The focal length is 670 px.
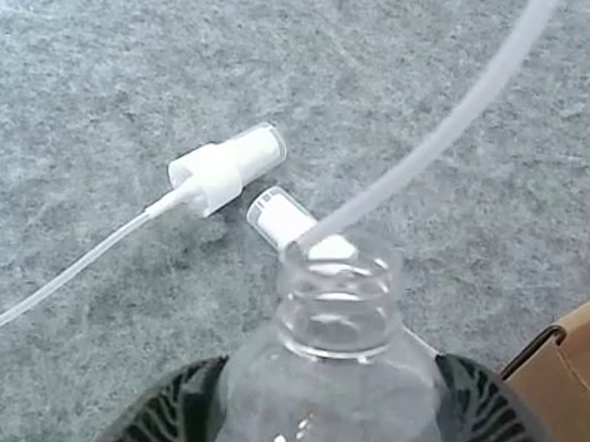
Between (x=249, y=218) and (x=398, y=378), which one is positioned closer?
(x=398, y=378)

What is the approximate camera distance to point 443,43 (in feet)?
1.196

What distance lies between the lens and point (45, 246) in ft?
0.888

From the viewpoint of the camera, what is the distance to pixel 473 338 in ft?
0.912

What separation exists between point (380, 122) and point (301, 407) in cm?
22.9

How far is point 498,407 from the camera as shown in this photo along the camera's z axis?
4.14 inches

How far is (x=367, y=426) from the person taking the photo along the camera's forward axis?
4.68 inches

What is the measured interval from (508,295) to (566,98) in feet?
0.456

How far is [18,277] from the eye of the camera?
10.35 inches

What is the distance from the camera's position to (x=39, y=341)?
25.0 centimetres

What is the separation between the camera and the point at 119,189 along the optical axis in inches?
11.26

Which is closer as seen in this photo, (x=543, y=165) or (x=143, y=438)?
(x=143, y=438)

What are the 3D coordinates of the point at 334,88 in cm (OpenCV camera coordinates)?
(2.0, -6.6, 33.7)

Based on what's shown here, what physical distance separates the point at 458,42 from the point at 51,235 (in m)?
0.232

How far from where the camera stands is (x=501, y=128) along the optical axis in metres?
0.348

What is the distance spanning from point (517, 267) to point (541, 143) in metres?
0.081

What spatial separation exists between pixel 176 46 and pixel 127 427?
26.2cm

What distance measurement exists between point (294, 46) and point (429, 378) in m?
0.259

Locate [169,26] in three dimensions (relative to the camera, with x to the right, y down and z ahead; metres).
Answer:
(-0.061, -0.096, 0.342)

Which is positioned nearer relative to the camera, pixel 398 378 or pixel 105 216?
pixel 398 378

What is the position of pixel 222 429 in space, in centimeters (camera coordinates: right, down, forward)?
(-1.3, 3.7, 11.9)
